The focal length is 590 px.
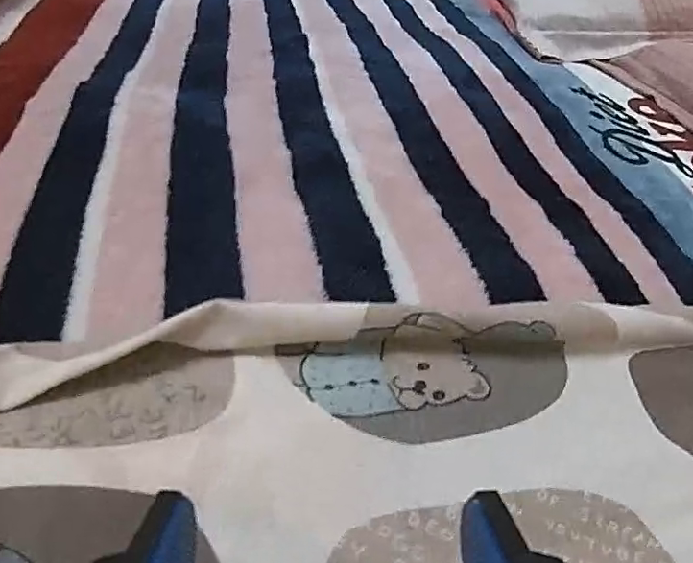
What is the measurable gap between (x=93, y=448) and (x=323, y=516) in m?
0.071

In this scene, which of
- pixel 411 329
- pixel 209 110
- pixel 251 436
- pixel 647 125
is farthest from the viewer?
pixel 647 125

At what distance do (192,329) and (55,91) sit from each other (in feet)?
0.896

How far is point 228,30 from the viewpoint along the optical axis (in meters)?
0.497

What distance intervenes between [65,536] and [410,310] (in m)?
0.140

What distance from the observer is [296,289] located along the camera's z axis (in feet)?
0.794

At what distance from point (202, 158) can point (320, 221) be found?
8.2cm

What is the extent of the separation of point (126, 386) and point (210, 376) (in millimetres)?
28

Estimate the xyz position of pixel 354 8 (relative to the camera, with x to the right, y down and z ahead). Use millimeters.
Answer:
(11, -304, 604)

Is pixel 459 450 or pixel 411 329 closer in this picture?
pixel 459 450

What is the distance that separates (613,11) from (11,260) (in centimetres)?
62.9

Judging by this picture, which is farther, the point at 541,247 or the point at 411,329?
the point at 541,247

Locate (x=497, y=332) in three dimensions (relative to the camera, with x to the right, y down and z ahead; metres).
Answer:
(0.058, 0.019, 0.220)

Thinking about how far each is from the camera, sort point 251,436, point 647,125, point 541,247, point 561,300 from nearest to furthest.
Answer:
point 251,436 → point 561,300 → point 541,247 → point 647,125

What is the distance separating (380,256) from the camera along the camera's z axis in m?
0.268

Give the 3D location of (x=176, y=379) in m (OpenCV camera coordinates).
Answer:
(-0.056, 0.031, 0.185)

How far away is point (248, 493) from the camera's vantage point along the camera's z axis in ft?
0.517

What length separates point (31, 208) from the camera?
0.258m

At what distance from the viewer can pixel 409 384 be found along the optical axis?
0.650ft

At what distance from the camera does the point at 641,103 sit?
52.5 cm

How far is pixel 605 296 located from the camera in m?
0.274

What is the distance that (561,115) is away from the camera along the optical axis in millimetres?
454

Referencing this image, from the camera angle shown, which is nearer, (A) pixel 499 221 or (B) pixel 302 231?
(B) pixel 302 231
